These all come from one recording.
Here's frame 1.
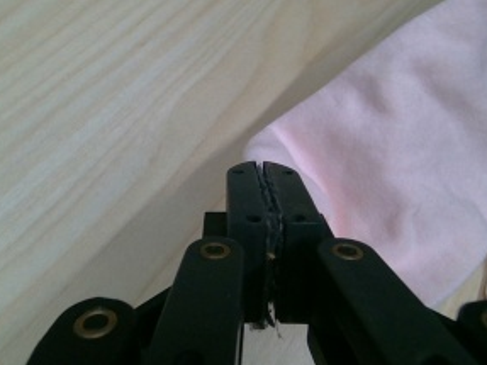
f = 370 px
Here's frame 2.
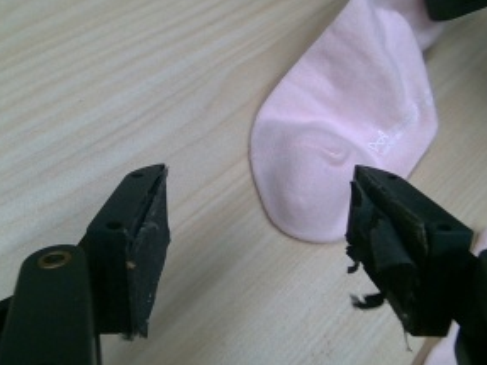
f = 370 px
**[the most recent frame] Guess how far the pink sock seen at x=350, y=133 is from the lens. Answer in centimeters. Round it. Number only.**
19

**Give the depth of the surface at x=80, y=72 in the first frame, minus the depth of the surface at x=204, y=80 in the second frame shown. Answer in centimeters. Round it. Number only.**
-4

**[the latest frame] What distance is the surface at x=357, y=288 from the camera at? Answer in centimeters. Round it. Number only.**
16

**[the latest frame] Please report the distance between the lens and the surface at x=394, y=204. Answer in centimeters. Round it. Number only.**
8

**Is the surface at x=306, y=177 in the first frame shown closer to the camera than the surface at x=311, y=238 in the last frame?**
yes

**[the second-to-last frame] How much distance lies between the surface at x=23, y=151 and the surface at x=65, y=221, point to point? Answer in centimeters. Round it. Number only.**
3

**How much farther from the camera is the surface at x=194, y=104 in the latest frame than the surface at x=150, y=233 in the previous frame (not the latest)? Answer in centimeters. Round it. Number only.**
4

